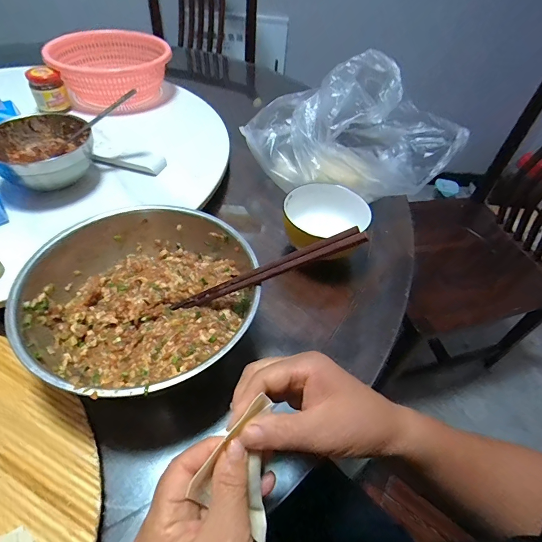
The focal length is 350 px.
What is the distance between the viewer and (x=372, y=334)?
42.1 centimetres

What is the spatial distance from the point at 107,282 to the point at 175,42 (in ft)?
4.327

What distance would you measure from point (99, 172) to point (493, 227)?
111.5cm

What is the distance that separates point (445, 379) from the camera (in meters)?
1.179

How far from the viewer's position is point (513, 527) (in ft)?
0.853

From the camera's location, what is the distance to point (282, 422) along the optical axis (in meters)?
0.232

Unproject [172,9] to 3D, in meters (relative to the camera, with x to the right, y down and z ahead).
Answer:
(-0.361, -0.955, 1.288)

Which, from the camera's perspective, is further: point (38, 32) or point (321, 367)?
point (38, 32)

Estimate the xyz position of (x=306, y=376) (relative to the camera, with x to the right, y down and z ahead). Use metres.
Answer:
(0.025, 0.075, 0.249)

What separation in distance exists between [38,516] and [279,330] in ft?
0.863

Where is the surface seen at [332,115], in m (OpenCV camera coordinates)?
(0.082, -0.207, 0.469)

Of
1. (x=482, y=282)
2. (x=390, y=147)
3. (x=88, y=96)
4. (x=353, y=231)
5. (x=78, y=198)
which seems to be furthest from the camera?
(x=482, y=282)

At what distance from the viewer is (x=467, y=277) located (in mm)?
1139

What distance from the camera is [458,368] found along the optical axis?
1.189 m

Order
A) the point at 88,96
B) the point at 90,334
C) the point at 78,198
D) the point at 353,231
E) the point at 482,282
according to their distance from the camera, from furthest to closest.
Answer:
the point at 482,282
the point at 88,96
the point at 78,198
the point at 90,334
the point at 353,231

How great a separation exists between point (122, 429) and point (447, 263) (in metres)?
1.085

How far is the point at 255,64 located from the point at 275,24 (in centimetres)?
26.3

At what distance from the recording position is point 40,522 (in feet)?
0.873

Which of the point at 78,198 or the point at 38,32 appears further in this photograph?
the point at 38,32

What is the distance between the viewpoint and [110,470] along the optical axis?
31.2 cm

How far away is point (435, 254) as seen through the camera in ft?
3.801

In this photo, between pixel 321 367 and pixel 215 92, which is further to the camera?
pixel 215 92

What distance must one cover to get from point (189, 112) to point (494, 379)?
1.277 meters
